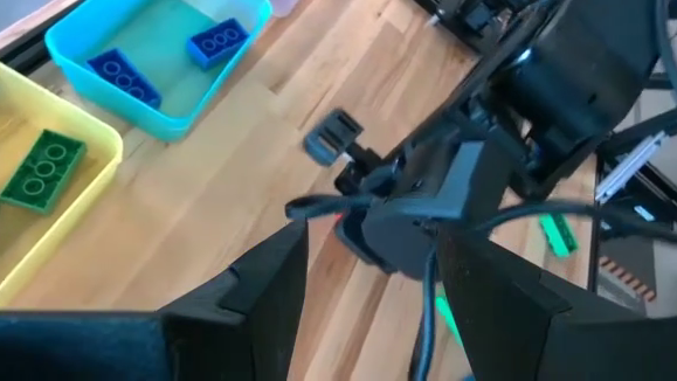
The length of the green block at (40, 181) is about 6.3 cm.
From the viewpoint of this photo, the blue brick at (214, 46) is 40.6 cm away.
